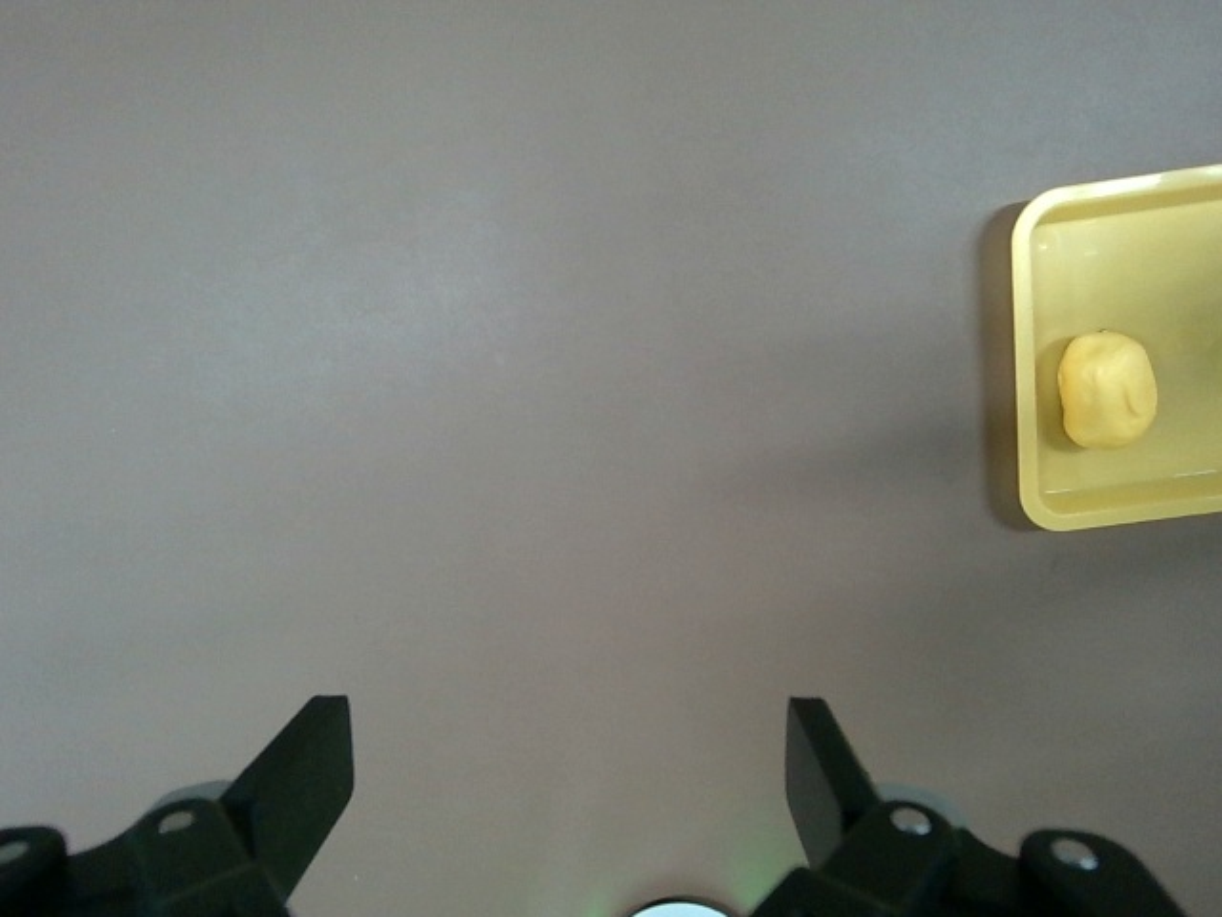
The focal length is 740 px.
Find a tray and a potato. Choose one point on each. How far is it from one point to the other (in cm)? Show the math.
Tray: at (1127, 507), depth ≈ 59.1 cm
Potato: at (1108, 388), depth ≈ 54.5 cm
Offset in the image plane ≈ 10.2 cm
Depth offset = 59.1 - 54.5 = 4.6 cm
Straight-line distance = √(offset in the image plane² + depth offset²) = √(10.2² + 4.6²) = 11.2 cm
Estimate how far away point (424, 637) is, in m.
0.641
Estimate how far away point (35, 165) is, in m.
0.574
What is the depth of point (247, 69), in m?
0.556
